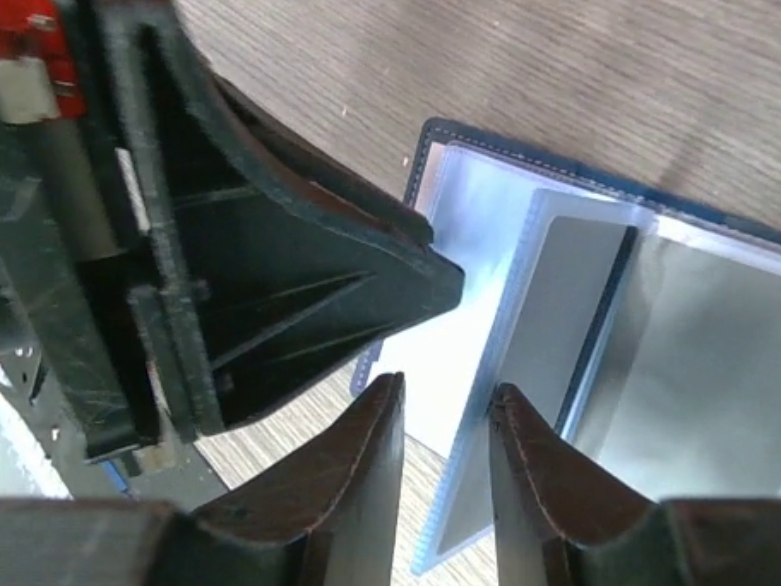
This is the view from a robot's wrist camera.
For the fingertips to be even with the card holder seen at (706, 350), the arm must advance 2.1 cm.
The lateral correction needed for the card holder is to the right.
